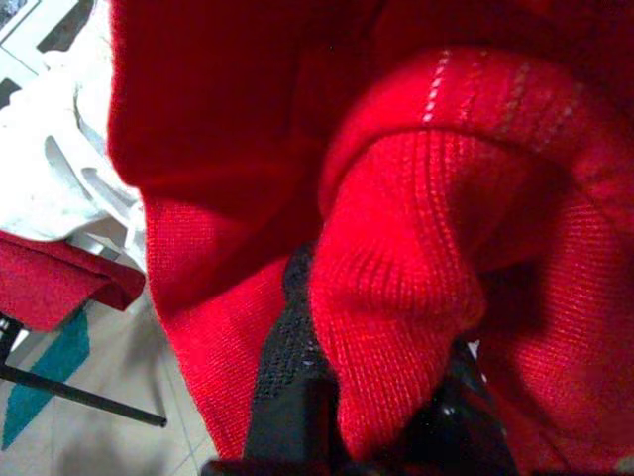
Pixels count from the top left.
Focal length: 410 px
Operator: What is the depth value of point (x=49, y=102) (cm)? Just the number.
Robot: 38.4
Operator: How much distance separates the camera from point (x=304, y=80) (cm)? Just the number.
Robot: 7.6
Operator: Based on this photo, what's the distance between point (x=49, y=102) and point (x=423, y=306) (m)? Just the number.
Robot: 0.458
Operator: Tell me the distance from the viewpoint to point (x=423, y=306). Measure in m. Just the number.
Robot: 0.049
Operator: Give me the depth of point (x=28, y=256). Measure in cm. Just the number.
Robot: 47.7
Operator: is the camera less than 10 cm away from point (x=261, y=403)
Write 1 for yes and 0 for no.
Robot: 1
